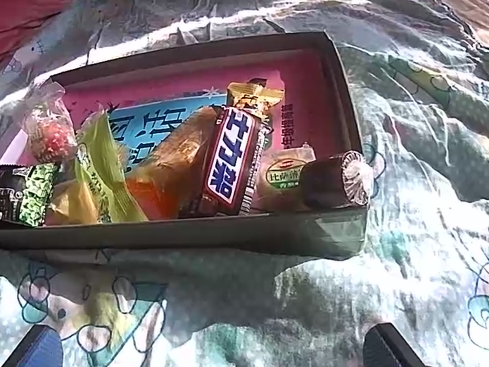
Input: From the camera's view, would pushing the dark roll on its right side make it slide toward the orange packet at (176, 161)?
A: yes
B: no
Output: A
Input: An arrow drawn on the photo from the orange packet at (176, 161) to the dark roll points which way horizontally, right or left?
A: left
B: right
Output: B
